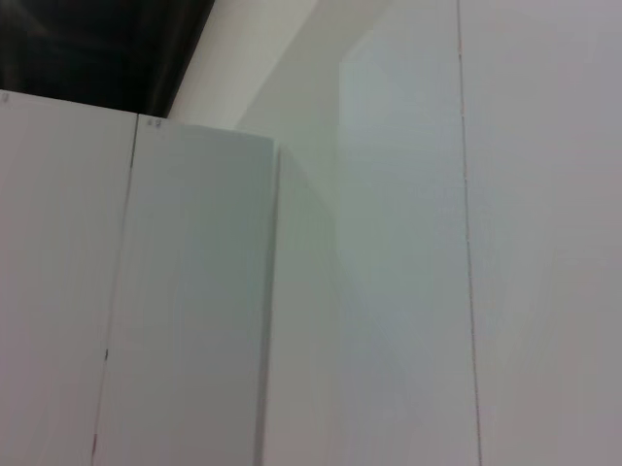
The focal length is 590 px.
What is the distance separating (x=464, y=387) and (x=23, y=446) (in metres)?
0.890

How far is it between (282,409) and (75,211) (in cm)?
62.5

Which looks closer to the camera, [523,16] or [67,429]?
[523,16]

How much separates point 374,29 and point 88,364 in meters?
0.875

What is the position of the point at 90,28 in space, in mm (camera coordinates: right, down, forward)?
(-1210, -1106, 3174)

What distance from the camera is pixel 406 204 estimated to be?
2.920 feet

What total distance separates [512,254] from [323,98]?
69.2cm

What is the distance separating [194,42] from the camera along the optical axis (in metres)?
2.733

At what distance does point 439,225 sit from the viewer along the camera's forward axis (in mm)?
805

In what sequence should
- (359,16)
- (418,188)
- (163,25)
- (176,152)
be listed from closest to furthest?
(418,188) < (359,16) < (176,152) < (163,25)

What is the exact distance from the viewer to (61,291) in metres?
1.248

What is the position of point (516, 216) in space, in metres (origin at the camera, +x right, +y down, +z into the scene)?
(0.228, -0.021, 0.676)

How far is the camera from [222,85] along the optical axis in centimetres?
213.8

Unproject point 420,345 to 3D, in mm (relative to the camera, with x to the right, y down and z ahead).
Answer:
(141, 151, 807)

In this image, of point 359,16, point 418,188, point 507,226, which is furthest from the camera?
point 359,16

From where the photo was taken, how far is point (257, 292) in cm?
138.5

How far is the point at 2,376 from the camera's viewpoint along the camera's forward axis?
1.169 metres

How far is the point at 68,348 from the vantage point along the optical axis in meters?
1.222

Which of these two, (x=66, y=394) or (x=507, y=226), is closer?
(x=507, y=226)

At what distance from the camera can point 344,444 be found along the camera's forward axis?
95.1cm

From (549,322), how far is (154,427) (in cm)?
90.0

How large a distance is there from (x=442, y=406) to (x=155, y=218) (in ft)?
2.791

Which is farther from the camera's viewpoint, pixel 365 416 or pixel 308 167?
pixel 308 167
